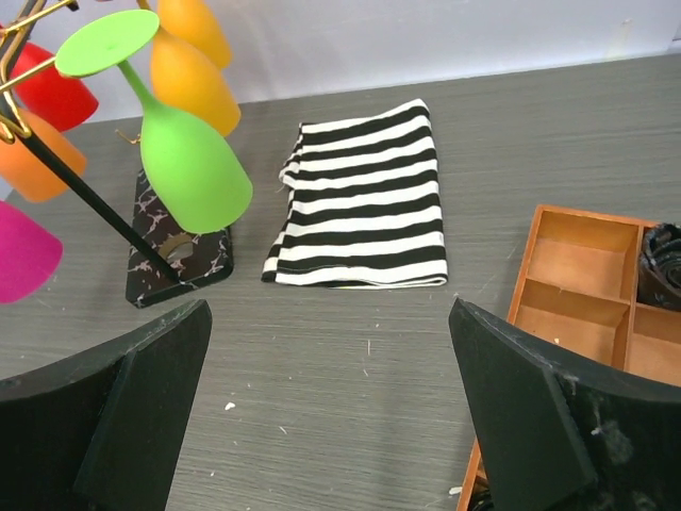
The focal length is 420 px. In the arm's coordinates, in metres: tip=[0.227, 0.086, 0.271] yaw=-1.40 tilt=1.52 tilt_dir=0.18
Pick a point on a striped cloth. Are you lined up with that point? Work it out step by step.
Striped cloth: pixel (363, 228)
Where the gripper would land if lowered straight down: (413, 461)
Error right in the image ≈ -0.029 m
Error up in the image ≈ 0.255 m
Image right, in the arm's axes = (cos(yaw), sin(yaw)) = (cos(-1.40), sin(-1.40)) = (0.170, -0.985)
Image up, in the arm's axes = (-sin(yaw), cos(yaw)) = (0.985, 0.170)
Move = error right × image right + error up × image up = -0.029 × (0.170, -0.985) + 0.255 × (0.985, 0.170) = (0.246, 0.072) m
New position = tip + move = (0.227, 0.086) + (0.246, 0.072) = (0.473, 0.158) m
Length of the move = √(0.246² + 0.072²) = 0.256 m
Lined up (within 0.02 m)? 0.256 ≥ 0.02, so no
